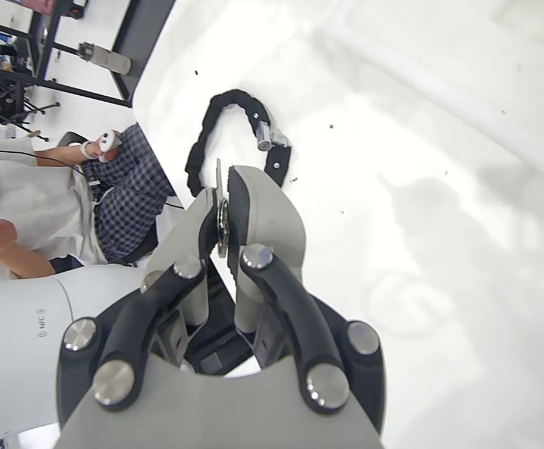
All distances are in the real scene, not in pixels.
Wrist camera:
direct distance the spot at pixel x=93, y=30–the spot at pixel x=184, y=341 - 3109 mm
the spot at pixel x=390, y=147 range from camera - 323 mm
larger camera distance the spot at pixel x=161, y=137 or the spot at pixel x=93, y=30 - the spot at pixel x=93, y=30
